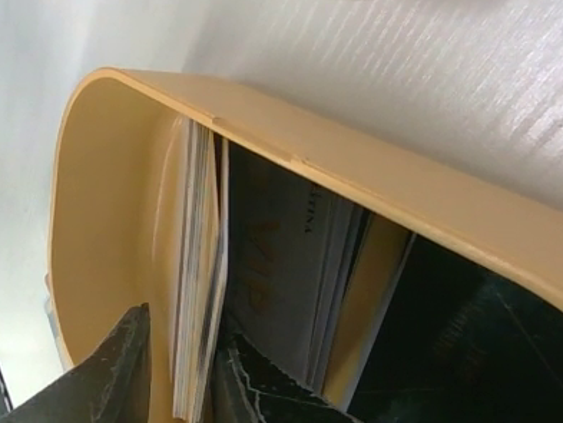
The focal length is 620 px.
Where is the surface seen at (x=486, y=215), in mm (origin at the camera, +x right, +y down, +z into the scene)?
(32, 1, 104)

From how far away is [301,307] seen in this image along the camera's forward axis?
0.520 ft

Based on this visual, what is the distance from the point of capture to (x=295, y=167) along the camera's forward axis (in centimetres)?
11.3

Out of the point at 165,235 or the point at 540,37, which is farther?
the point at 165,235

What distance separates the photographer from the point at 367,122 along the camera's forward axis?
0.157 meters

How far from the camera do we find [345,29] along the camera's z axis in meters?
0.160

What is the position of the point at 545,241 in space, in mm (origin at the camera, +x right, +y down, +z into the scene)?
(38, 5, 97)

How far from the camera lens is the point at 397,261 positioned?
14.2 cm

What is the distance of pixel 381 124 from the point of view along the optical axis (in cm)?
15.4

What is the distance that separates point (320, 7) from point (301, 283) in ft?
0.233

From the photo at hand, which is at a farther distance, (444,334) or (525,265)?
(444,334)

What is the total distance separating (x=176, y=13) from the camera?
8.47 inches

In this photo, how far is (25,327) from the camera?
1.190 ft

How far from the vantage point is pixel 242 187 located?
16.7cm

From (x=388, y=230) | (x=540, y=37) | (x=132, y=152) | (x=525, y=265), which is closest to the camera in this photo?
(x=525, y=265)

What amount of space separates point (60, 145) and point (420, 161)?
114mm

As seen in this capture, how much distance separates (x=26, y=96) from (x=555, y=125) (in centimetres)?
28.7

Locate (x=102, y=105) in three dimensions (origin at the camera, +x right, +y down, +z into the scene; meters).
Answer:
(-0.055, -0.032, 0.185)

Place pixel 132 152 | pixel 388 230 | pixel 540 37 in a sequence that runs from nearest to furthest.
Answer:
1. pixel 540 37
2. pixel 388 230
3. pixel 132 152

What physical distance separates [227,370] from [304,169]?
3.7 cm

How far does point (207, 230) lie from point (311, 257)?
0.090 ft

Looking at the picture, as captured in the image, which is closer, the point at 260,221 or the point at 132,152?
the point at 260,221

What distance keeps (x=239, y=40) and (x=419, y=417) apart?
11.8 centimetres
